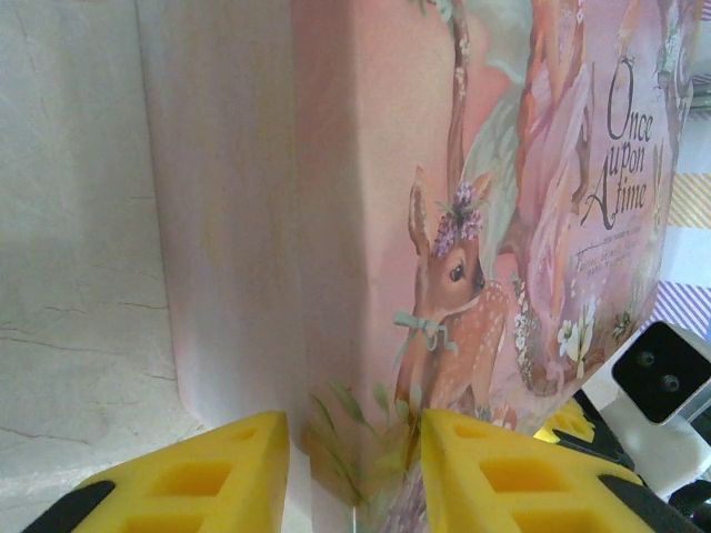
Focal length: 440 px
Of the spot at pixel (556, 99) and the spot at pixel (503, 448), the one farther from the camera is the spot at pixel (556, 99).
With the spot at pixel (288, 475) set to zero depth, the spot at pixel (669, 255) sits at 58.0 centimetres.
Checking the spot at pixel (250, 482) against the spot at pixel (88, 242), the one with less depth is the spot at pixel (250, 482).
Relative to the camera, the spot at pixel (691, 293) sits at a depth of 64.6 centimetres.
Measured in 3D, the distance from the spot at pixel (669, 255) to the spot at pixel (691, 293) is 6.5 centimetres.
